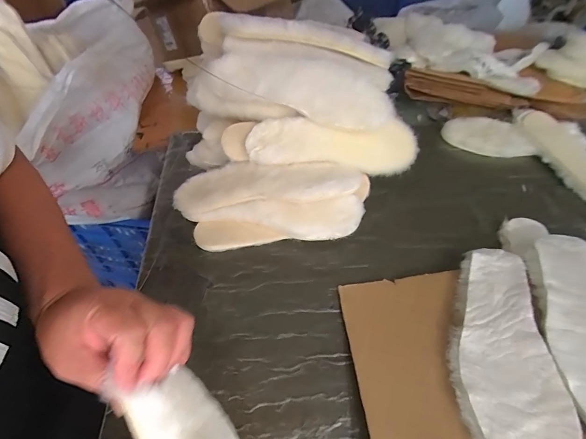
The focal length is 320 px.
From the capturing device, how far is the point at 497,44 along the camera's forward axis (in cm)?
88.9

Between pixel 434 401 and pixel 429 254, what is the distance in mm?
215

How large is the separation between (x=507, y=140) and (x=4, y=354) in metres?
0.768

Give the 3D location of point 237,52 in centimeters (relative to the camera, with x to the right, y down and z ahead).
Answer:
(-8.8, -26.4, 50.7)

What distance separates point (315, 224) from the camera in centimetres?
46.3

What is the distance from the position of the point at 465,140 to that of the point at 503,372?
1.458 ft

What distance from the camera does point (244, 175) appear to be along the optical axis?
18.98 inches

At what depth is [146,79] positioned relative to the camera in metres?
0.755

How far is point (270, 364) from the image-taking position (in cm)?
38.8

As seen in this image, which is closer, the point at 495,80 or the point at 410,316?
the point at 410,316

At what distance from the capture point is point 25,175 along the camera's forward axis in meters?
0.332

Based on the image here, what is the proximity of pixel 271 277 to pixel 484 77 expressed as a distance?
2.258 feet

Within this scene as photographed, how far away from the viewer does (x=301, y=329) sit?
1.356ft

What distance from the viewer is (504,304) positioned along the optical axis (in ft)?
1.268

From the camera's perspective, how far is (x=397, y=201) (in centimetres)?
55.9

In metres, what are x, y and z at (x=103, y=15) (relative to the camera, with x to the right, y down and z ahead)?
(-0.410, -0.441, 0.695)

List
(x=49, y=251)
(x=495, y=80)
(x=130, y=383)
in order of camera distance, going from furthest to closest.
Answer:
(x=495, y=80) > (x=49, y=251) > (x=130, y=383)

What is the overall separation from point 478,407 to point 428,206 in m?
0.316

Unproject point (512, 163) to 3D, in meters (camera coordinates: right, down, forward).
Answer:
(0.419, -0.106, 0.614)

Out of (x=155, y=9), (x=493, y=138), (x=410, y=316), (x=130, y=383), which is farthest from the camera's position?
(x=155, y=9)

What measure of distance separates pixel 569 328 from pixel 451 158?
356 mm

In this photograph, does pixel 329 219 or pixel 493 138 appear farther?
pixel 493 138
